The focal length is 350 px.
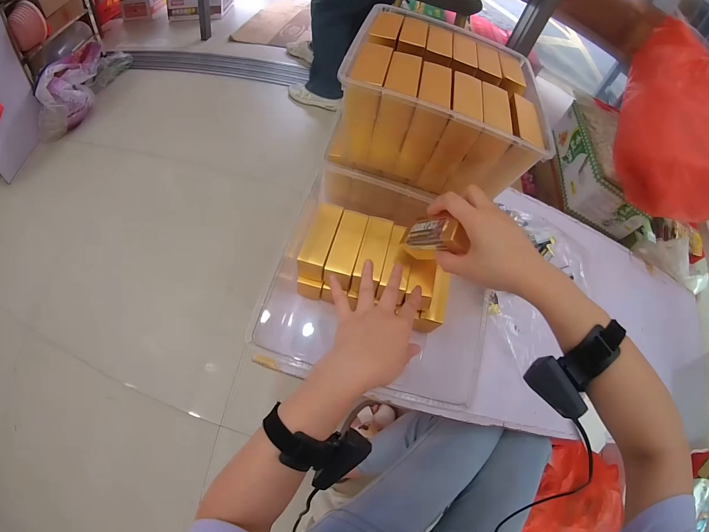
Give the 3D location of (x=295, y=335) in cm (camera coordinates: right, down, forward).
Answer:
(-8.6, 9.9, 49.2)

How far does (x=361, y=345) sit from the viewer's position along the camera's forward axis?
1.032 feet

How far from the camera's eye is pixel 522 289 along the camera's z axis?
0.295 metres

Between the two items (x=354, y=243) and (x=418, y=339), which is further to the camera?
(x=418, y=339)

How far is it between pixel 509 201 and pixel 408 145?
1.148ft

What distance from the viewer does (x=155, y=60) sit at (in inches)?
54.10

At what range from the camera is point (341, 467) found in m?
0.300

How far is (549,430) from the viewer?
487mm

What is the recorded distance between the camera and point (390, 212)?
1.703ft

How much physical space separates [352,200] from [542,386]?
1.204 feet

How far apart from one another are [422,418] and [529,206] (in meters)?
0.472

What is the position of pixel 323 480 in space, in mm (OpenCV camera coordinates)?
(-31, 215, 302)

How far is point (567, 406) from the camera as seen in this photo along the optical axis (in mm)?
261

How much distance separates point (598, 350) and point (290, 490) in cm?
31.4

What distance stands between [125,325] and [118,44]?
2.214 metres

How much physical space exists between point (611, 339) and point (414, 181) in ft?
1.032

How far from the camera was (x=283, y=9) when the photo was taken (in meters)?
1.779

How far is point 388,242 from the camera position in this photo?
1.514 ft

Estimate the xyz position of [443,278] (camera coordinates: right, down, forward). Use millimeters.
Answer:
(129, 17, 499)
